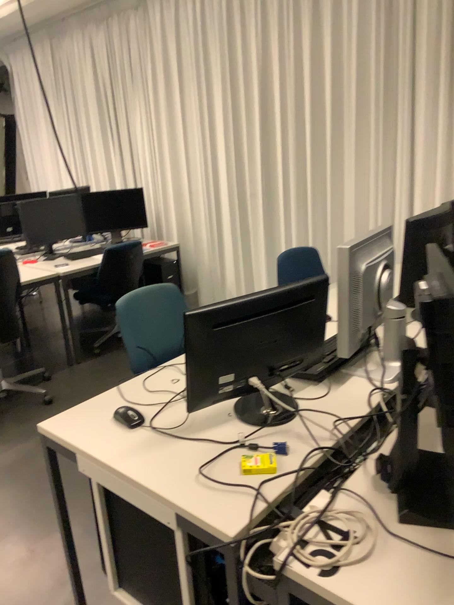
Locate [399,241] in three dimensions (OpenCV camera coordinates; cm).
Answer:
(67, -21, 193)

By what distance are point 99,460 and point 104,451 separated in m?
0.03

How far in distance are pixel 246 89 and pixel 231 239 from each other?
1201 millimetres

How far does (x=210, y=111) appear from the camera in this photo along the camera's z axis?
4148 millimetres

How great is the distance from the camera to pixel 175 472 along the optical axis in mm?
1257

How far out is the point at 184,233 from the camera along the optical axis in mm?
4715

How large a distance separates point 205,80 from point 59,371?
102 inches

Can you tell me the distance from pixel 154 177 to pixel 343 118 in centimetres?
204

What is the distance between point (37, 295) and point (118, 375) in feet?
3.39

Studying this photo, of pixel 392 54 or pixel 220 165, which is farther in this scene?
pixel 220 165

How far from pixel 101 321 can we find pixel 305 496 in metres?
3.45

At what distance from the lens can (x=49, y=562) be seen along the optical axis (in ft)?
6.36

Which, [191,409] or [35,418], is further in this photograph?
[35,418]

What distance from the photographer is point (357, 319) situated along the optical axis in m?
1.65

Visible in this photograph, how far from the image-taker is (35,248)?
420cm

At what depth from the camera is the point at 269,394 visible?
1.53m

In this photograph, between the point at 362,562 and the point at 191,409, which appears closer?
the point at 362,562

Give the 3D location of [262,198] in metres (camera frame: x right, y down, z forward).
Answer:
(0.29, -0.78, 4.01)

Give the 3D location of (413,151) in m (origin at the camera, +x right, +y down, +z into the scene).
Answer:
(1.16, -0.90, 3.11)

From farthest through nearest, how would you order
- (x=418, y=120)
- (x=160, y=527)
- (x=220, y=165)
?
(x=220, y=165) > (x=418, y=120) > (x=160, y=527)

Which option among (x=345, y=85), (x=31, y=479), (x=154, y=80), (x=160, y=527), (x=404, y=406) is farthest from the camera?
(x=154, y=80)

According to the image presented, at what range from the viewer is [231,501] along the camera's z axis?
1.15m

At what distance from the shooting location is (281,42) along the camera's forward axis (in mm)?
3551
